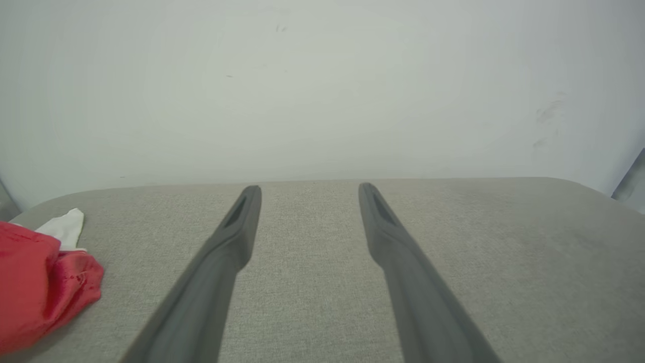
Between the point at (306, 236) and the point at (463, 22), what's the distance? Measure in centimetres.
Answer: Somewhere around 57.3 centimetres.
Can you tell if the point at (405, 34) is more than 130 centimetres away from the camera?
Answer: No.
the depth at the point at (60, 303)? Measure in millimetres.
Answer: Approximately 191 millimetres.
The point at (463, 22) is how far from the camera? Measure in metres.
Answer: Looks like 0.529 metres.
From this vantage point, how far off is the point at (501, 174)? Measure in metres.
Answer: Approximately 0.747 metres.
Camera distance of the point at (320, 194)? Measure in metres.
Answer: Its depth is about 0.413 metres.
